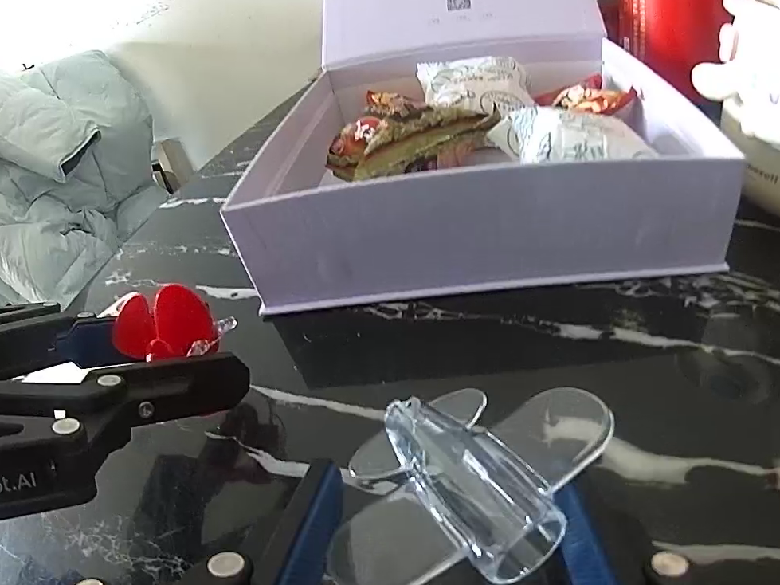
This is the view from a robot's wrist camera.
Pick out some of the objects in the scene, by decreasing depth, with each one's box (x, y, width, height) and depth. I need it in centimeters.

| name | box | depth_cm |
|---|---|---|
| snack packet | [417, 57, 117, 59] | 28.9 |
| snack packet | [535, 73, 102, 43] | 28.1 |
| snack packet | [327, 93, 170, 88] | 23.9 |
| snack packet | [489, 106, 167, 57] | 21.7 |

